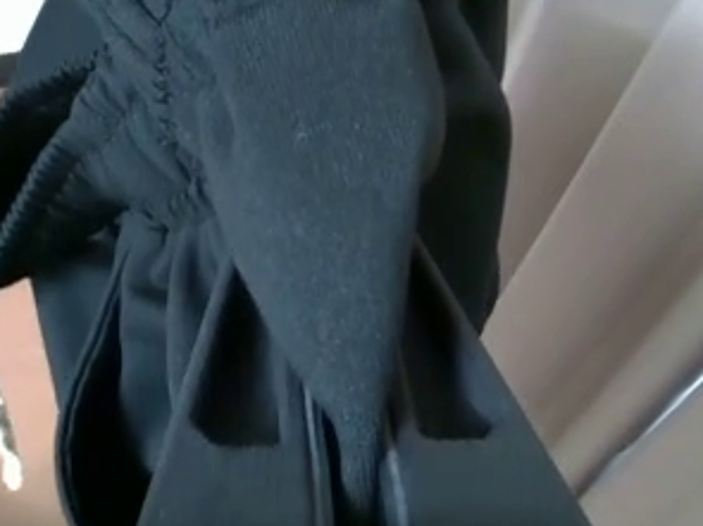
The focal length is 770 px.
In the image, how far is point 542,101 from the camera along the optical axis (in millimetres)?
817

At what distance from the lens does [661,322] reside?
78.0 cm

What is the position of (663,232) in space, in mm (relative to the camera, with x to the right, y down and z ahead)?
(281, -29, 729)

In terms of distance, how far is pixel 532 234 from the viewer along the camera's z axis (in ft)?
3.040

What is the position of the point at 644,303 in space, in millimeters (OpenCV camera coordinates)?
(283, 39, 783)

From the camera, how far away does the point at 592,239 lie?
81.9cm

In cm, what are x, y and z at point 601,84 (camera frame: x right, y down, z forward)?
(23.4, -16.9, 74.8)

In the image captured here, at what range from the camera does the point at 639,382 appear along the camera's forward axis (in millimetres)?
842

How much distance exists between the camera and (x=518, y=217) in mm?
925

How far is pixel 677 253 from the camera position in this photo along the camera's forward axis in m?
0.726

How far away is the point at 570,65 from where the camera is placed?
0.764m

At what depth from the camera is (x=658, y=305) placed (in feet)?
2.534
